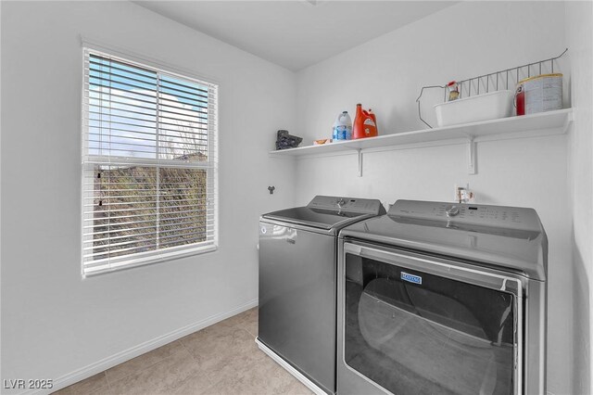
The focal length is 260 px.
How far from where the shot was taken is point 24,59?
142 cm

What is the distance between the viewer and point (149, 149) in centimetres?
193

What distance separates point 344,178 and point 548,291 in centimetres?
155

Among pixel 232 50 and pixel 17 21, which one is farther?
pixel 232 50

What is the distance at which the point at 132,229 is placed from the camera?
1.84 metres

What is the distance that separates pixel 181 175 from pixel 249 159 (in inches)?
26.0

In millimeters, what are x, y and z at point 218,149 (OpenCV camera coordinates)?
(-691, -421, 2277)

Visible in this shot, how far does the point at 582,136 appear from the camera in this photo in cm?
96

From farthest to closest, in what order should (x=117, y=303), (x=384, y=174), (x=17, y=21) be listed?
(x=384, y=174) → (x=117, y=303) → (x=17, y=21)

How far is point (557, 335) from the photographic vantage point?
1.43 meters

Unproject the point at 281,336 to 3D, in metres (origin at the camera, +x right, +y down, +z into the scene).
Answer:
(-0.11, 0.97, 1.81)

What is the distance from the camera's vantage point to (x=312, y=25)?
2.03 metres

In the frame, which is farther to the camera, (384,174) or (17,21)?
(384,174)

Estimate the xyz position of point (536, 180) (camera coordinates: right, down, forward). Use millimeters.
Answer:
(1389, -99, 1497)

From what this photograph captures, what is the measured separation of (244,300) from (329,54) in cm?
252

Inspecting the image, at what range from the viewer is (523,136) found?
5.01ft

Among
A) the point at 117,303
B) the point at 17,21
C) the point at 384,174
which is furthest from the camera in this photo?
the point at 384,174

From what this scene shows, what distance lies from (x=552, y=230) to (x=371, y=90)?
1.57m

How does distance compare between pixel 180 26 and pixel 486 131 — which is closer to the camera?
pixel 486 131

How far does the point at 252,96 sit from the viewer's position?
251cm

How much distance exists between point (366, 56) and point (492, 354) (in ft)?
7.34

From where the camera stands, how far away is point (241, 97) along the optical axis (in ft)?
7.96

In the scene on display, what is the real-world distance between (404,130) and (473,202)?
2.38 ft
